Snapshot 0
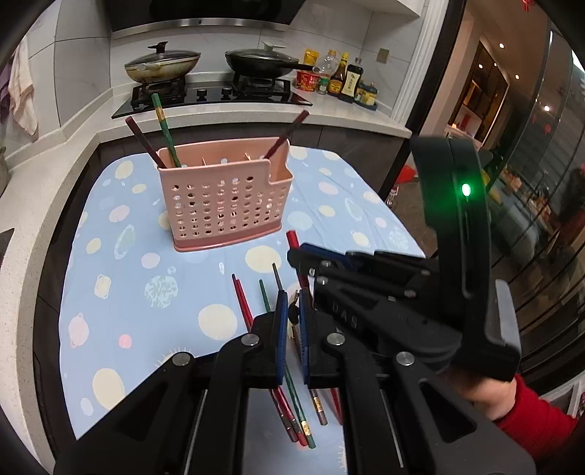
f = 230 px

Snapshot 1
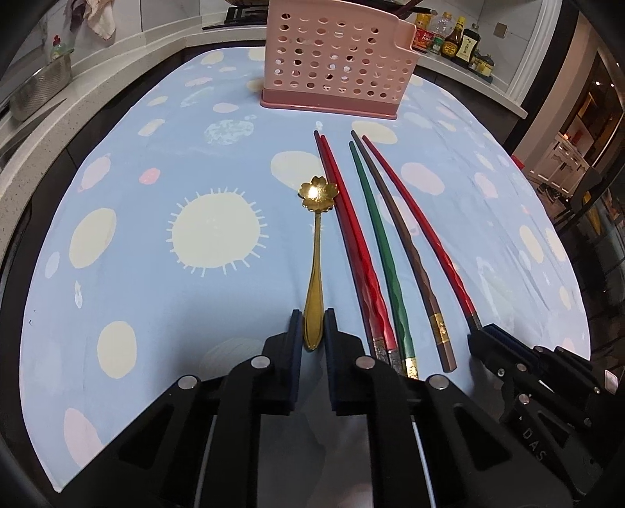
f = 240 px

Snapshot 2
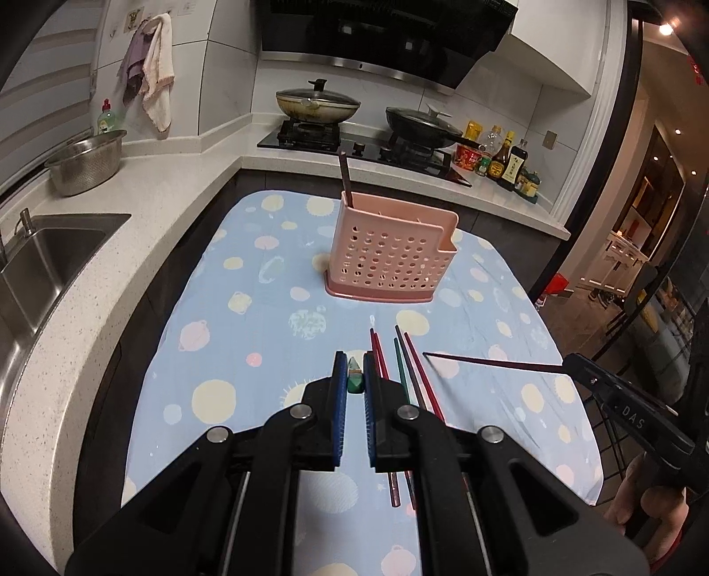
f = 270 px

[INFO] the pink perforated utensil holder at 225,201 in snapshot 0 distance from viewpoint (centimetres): 28.4
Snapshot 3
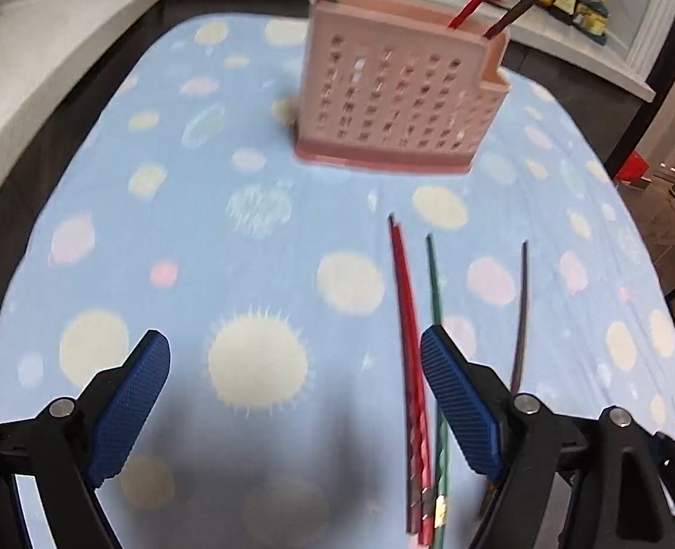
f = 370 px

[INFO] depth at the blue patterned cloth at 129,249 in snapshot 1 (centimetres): 13.1
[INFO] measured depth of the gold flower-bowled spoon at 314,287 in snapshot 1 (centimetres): 14.0
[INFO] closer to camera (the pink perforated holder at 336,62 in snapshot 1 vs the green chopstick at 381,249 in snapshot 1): green chopstick
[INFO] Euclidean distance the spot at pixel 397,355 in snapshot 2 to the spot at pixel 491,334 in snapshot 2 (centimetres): 19.5
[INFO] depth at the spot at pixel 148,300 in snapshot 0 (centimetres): 25.0
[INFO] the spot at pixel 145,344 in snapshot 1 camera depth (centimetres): 10.5
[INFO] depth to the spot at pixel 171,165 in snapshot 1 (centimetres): 17.4
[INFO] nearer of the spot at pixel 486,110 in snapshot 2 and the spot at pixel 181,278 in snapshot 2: spot at pixel 181,278 in snapshot 2
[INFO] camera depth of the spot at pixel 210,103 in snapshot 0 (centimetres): 63.3
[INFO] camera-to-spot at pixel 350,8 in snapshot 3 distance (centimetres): 24.5
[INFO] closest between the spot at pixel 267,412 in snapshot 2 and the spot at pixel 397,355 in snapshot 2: spot at pixel 267,412 in snapshot 2
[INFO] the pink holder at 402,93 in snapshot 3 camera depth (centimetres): 26.2
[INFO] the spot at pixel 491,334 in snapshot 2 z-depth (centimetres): 43.1
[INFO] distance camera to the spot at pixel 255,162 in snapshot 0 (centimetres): 25.7
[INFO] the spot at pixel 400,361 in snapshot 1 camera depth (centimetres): 12.1
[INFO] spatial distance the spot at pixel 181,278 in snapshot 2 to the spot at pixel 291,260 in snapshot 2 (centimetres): 22.2
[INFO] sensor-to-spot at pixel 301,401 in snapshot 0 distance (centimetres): 21.3
